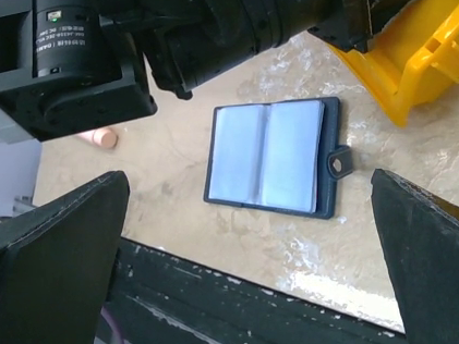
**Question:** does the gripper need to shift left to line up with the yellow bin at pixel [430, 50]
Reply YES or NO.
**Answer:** NO

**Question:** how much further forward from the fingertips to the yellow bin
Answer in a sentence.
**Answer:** It's 4.3 inches.

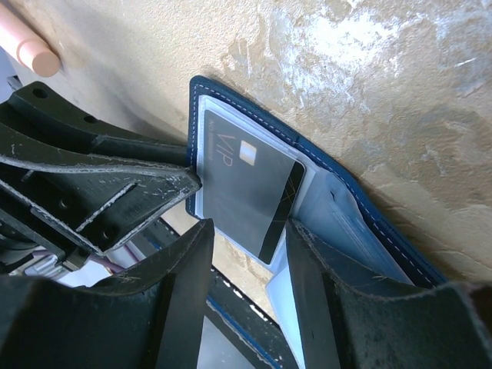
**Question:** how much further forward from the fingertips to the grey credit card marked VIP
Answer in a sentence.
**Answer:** It's 0.7 inches.

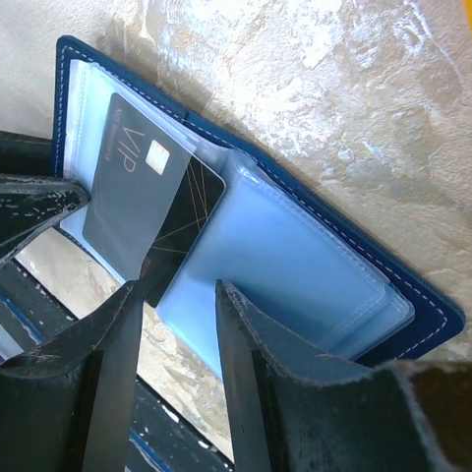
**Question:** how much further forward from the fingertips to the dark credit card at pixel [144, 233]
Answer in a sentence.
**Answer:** It's 1.0 inches.

